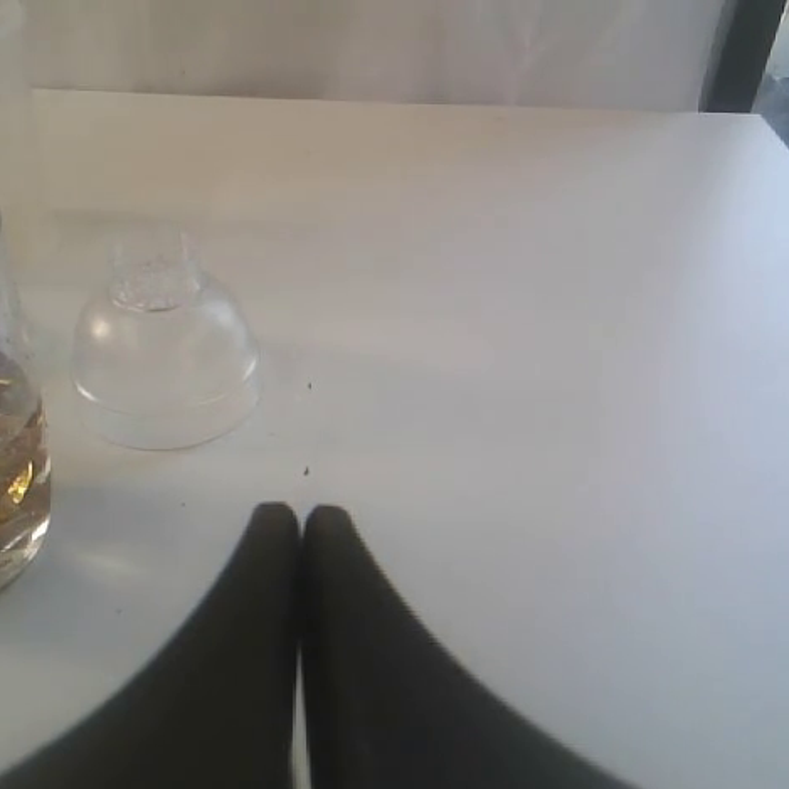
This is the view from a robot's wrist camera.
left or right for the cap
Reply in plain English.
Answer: Relative to my fingers, the cap is on my left.
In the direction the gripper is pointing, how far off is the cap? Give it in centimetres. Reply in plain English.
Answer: The axial distance from the jaws to the cap is 22.9 cm.
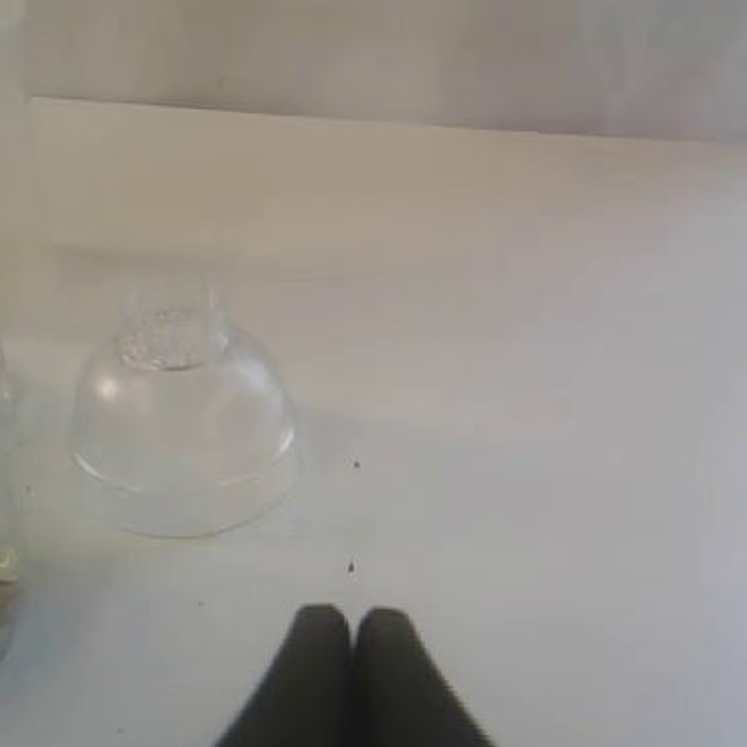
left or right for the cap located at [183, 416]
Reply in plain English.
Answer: Relative to my fingers, the cap located at [183, 416] is on my left.
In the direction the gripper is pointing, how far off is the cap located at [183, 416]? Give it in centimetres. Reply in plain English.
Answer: The axial distance from the jaws to the cap located at [183, 416] is 22.8 cm.
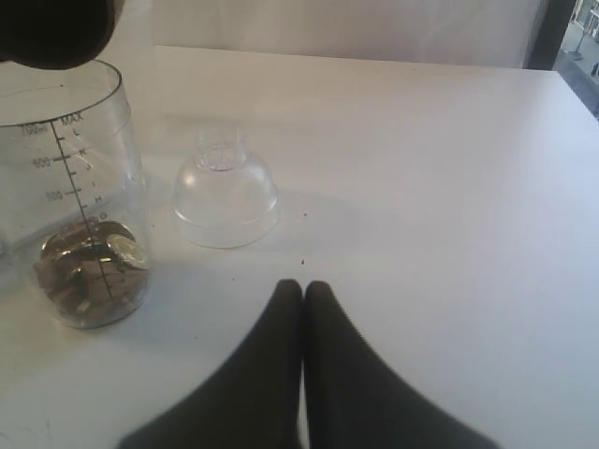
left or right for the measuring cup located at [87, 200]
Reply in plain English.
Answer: Relative to my fingers, the measuring cup located at [87, 200] is on my left.
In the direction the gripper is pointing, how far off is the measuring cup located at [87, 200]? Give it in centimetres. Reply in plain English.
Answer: The axial distance from the jaws to the measuring cup located at [87, 200] is 12.5 cm.
